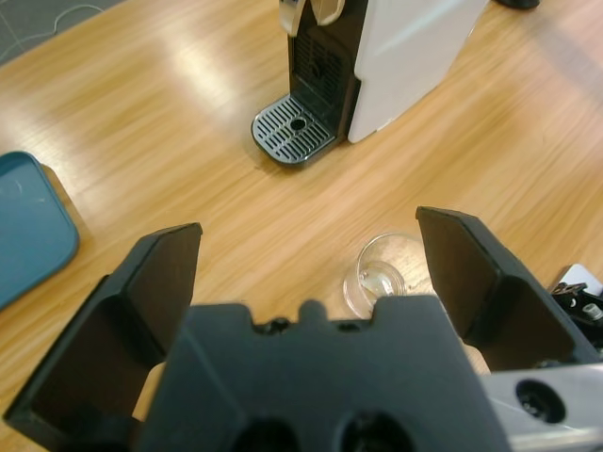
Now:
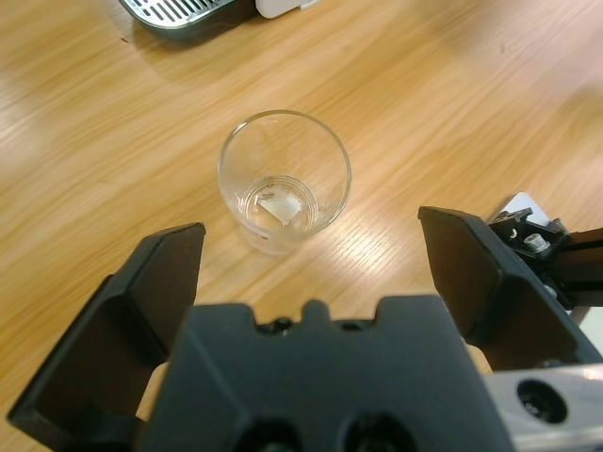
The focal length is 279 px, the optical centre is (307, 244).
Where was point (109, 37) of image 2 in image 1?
[247, 166]
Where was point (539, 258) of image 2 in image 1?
[596, 325]
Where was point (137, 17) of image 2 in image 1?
[270, 156]
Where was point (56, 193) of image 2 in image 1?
[220, 280]
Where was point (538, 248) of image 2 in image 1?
[595, 316]
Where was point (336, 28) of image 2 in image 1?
[405, 142]
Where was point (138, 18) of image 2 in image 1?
[272, 157]
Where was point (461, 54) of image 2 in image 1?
[509, 148]
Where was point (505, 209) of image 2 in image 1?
[563, 280]
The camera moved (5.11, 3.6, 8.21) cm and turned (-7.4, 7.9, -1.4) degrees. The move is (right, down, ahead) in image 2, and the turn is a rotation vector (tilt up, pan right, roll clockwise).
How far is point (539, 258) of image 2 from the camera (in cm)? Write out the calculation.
Match in image 1: (596, 325)
Lens distortion: too large to triangulate
Estimated depth ≈ 21.7 cm
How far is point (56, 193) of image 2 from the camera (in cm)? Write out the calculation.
Match in image 1: (220, 280)
Lens distortion: small
Corrected for the turn = (220, 280) rotated by (7.4, -7.9, 1.4) degrees = (176, 242)
Parallax in x = 176 - 56 = 120 px
Pixels from centre = 176 - 307 = -131 px
Depth = (focal length · move right - pixels from centre · move ahead) / parallax = (279 · 5.11 - (-131) · 8.21) / 120 = (1425.69 - (-1075.51)) / 120 = 2501.2 / 120 = 20.8 cm
